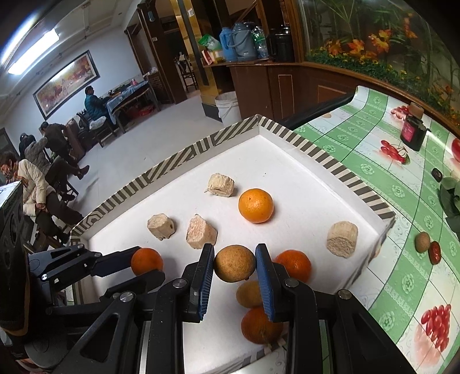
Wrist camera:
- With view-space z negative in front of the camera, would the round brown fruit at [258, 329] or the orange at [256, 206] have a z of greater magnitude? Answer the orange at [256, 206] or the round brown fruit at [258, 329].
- The orange.
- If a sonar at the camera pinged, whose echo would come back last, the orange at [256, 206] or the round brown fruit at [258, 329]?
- The orange.
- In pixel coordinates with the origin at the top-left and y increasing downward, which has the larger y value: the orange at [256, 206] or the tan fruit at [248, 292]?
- The tan fruit.
